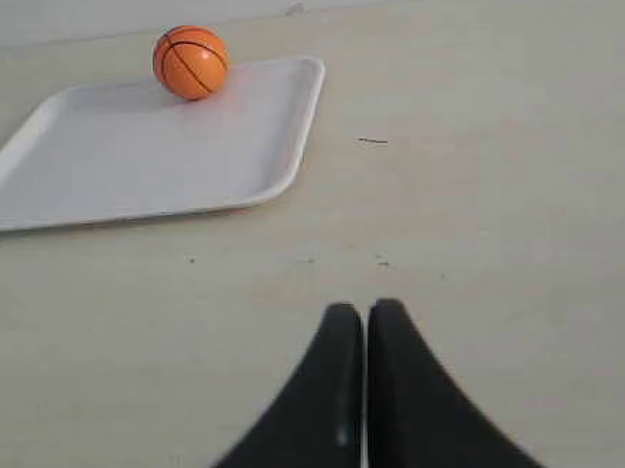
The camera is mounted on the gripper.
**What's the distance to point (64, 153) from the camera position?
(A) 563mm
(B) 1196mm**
A

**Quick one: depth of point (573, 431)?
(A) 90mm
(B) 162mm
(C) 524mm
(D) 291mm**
D

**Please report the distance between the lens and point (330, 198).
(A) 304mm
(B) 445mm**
B

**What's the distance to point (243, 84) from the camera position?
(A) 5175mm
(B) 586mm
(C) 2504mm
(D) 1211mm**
B

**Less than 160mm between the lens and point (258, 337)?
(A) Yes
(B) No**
B

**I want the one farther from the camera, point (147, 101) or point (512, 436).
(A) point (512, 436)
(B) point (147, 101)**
B

